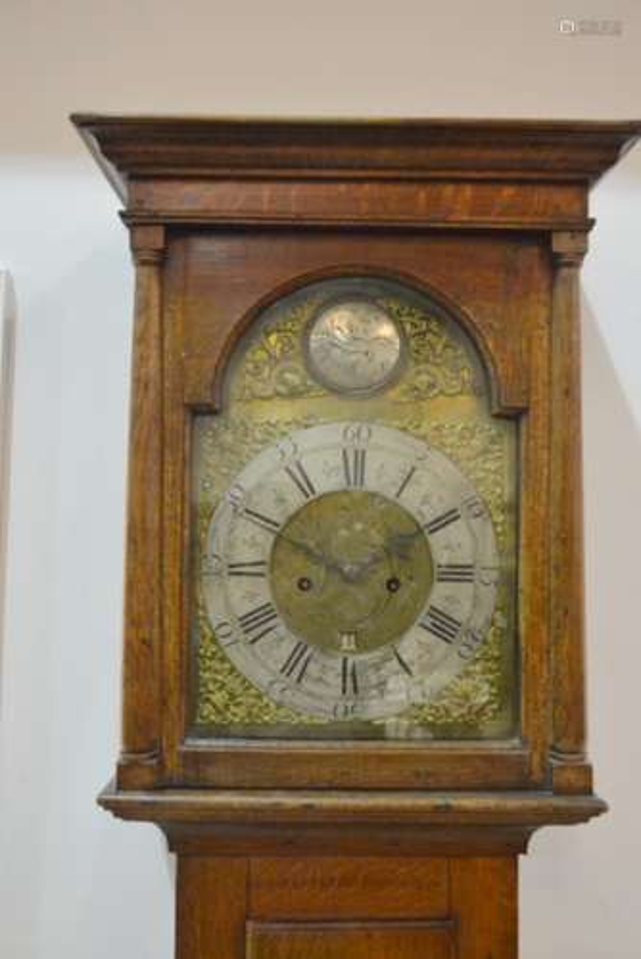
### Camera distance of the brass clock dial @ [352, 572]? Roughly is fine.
4 feet

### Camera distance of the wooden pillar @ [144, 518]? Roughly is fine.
4 feet

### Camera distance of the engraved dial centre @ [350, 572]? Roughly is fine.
4 feet

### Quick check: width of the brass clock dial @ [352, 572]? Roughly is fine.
1 foot

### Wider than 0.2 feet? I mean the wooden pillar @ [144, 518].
no

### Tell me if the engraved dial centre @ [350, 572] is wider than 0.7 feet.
no

